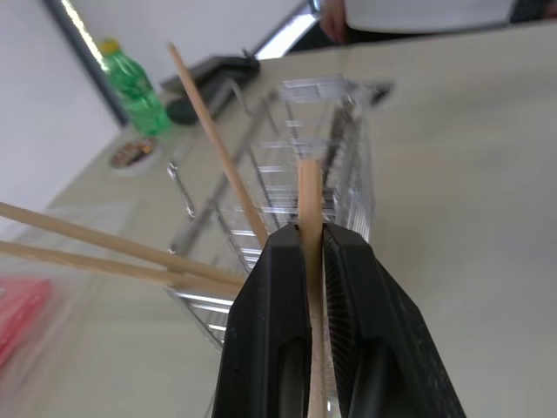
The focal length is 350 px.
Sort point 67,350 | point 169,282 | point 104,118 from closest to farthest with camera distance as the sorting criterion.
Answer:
point 169,282
point 67,350
point 104,118

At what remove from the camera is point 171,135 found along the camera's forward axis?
21.73 inches

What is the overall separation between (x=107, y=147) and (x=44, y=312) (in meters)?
0.307

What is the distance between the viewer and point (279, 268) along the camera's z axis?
0.230ft

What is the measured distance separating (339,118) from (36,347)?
348 millimetres

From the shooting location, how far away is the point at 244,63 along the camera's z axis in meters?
0.628

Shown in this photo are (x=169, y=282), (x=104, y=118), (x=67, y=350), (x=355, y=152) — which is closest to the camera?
(x=169, y=282)

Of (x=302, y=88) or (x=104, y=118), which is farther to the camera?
(x=104, y=118)

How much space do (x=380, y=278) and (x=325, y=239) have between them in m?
0.023

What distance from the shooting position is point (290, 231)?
9.0 cm

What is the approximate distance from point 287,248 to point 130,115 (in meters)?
0.579

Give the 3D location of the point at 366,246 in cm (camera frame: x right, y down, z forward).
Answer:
(2.0, 0.8, 7.7)

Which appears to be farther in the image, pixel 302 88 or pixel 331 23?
pixel 331 23

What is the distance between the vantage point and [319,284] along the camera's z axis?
0.316 feet

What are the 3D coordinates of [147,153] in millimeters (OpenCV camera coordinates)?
(-200, -88, 526)

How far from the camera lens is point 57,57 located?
2.387ft

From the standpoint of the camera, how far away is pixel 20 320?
0.339 metres

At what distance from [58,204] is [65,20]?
1.600 feet

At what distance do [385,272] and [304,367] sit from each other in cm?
2.6

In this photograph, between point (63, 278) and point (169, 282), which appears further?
point (63, 278)

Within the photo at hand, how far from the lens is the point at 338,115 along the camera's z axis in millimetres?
223

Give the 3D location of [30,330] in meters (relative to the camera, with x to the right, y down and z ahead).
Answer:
(-0.246, 0.119, 0.339)

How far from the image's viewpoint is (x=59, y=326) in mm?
338
